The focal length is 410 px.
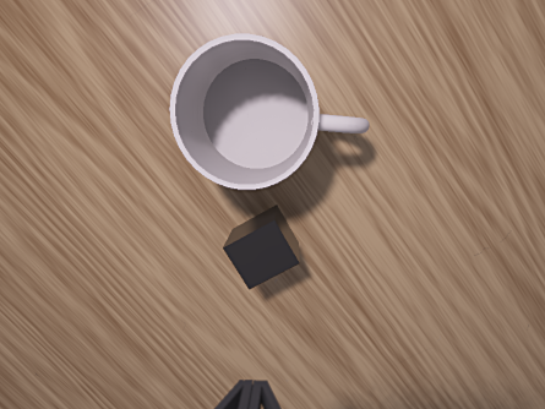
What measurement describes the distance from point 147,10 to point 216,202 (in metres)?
0.15

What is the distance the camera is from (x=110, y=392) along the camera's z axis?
390mm

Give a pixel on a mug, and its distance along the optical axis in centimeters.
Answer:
(249,112), 32.7 centimeters

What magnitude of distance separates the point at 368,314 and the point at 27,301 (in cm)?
30.7

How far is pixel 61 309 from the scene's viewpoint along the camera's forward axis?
14.72 inches

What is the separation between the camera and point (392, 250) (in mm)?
349

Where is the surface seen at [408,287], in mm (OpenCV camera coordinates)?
(121, 73, 355)

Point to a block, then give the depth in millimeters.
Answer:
(262, 247), 296 millimeters

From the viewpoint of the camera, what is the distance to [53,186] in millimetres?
351

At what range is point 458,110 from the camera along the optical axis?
0.32 metres

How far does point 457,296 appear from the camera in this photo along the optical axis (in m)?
0.35

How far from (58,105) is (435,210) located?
31.4 cm

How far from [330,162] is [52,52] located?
0.23m

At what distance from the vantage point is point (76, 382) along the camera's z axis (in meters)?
0.39

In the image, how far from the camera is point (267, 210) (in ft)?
1.13

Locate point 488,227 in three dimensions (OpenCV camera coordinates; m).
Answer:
(0.183, 0.019, 0.341)
